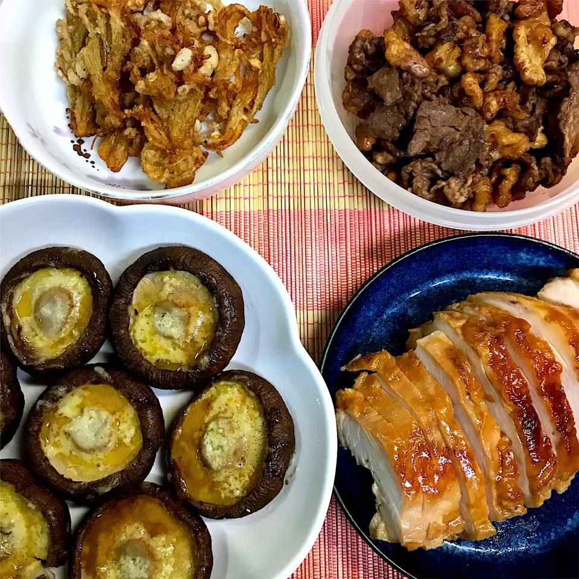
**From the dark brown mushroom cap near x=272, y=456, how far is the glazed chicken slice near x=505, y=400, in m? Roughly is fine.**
0.09 m

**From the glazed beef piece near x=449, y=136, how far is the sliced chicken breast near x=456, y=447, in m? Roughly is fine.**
0.13 m

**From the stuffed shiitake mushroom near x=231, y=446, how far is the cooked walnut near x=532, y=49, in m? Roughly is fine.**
0.21 m

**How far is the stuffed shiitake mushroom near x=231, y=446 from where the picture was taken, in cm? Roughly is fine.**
33 cm

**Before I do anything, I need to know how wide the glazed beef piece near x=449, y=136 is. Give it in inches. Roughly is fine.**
1 in

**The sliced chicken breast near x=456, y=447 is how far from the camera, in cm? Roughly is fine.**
33 cm

